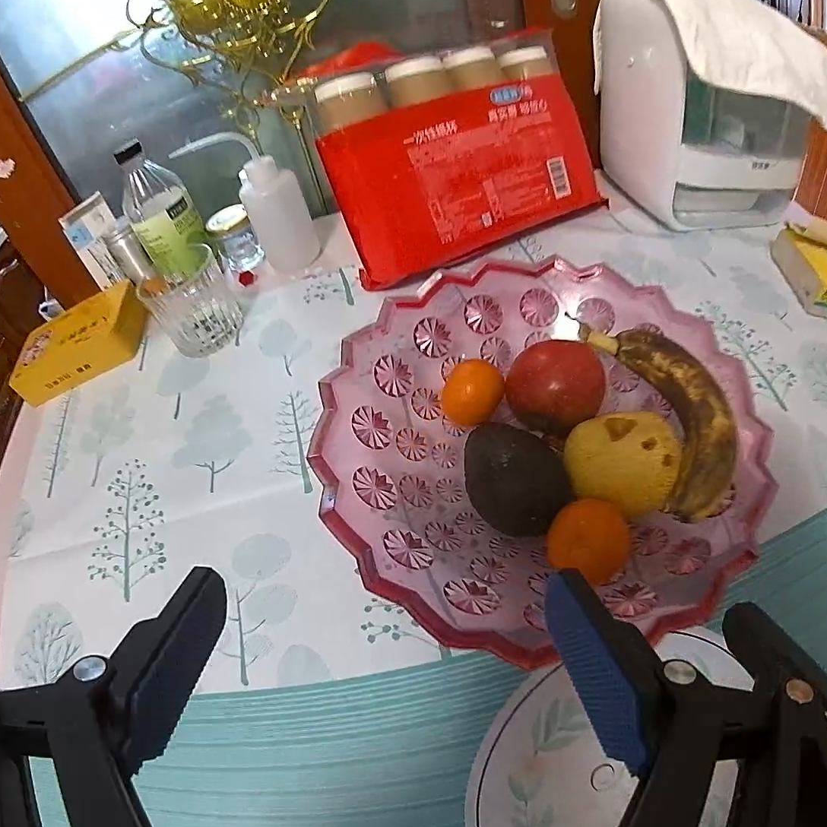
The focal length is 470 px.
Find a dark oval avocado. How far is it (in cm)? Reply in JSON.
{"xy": [515, 475], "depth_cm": 24.7}
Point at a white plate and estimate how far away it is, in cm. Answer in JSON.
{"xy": [549, 798], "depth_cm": 19.4}
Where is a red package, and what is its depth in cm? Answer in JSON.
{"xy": [439, 180], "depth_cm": 35.8}
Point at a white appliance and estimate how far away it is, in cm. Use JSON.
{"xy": [701, 153], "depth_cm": 30.5}
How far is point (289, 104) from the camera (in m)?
0.32
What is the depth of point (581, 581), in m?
0.10
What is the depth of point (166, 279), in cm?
47.1
